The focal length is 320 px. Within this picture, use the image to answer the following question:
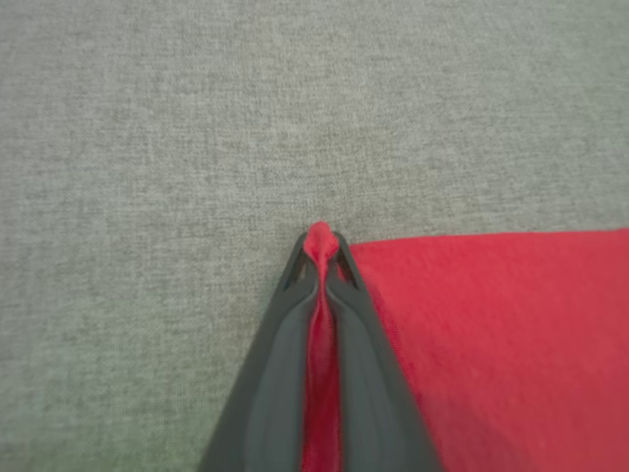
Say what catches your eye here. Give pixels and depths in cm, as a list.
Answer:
- red garment (548,341): 9.0 cm

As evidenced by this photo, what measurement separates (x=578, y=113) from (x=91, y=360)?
0.575ft

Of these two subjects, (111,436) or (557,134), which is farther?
(557,134)

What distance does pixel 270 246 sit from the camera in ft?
0.30

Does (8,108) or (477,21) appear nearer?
(8,108)

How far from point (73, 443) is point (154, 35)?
12.3 cm

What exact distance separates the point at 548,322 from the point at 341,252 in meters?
0.06

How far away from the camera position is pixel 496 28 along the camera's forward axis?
12.2 cm

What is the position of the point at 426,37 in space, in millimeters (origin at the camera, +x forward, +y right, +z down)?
(117, 42, -75)

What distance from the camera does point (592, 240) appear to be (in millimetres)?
101

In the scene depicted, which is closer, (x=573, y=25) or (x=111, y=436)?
(x=111, y=436)

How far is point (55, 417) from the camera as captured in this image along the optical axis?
7.6 cm

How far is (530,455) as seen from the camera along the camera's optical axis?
8.2 cm

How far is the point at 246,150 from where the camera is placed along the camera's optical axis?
9.7 centimetres

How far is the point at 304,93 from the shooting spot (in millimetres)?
104

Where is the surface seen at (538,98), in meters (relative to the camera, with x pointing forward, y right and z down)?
(0.114, 0.082, -0.051)

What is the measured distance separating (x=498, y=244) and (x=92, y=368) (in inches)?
4.66

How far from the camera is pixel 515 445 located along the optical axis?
0.269 ft
